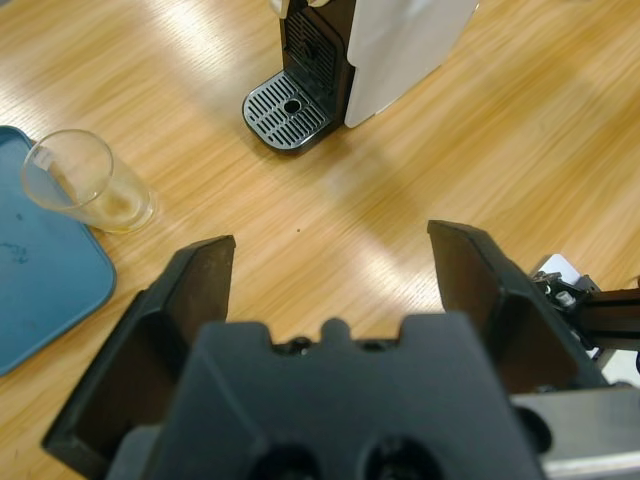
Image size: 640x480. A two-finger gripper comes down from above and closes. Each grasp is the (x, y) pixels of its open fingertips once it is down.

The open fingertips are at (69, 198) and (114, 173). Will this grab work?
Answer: No

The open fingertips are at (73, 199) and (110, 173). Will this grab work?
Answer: No

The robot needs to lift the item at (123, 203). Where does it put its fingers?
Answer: [[52, 221], [119, 143]]

